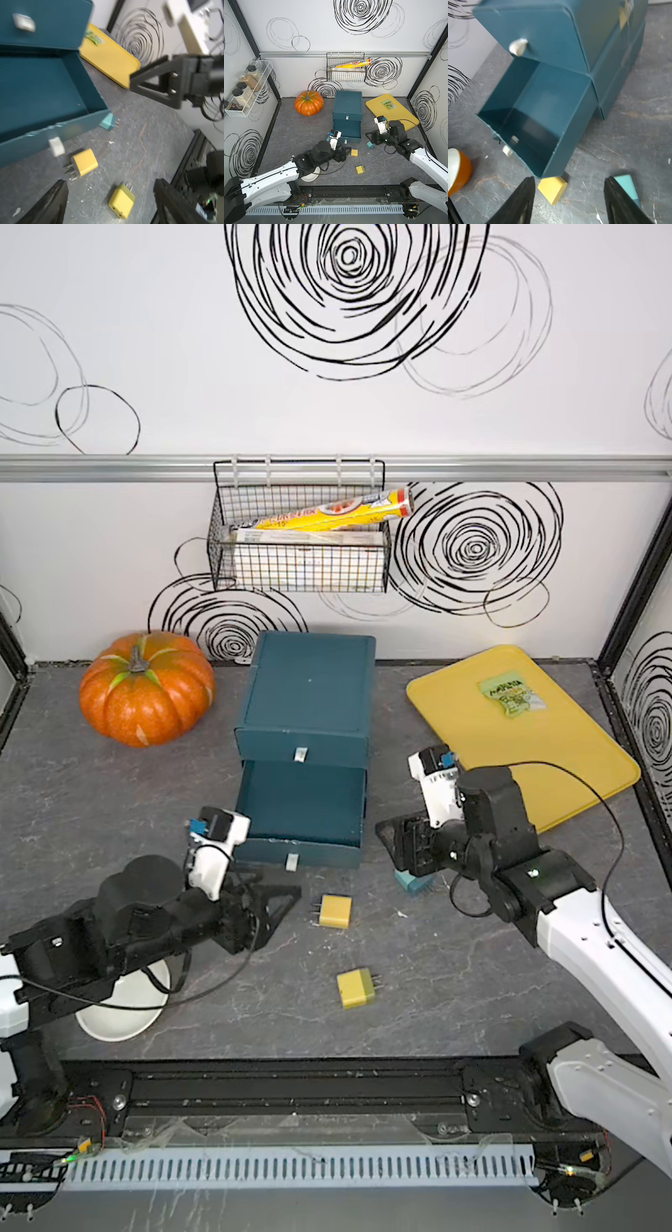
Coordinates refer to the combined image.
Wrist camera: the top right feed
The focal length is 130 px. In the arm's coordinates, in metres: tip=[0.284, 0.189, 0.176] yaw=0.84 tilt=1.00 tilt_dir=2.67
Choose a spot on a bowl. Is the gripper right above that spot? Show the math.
Bowl: pixel (449, 174)
Going straight down, the gripper lands at: (603, 183)
Error right in the picture ≈ -0.423 m
Error up in the picture ≈ 0.016 m
Picture right, in the arm's axes = (cos(yaw), sin(yaw)) = (cos(0.84), sin(0.84)) = (0.667, 0.745)
Picture up, in the arm's axes = (-sin(yaw), cos(yaw)) = (-0.745, 0.667)
Move = error right × picture right + error up × picture up = -0.423 × (0.667, 0.745) + 0.016 × (-0.745, 0.667) = (-0.294, -0.304) m
Goal = tip + move = (0.284, 0.189) + (-0.294, -0.304) = (-0.010, -0.115) m
Length of the move = √((-0.294)² + (-0.304)²) = 0.423 m
Lined up (within 0.02 m)? 0.423 ≥ 0.02, so no
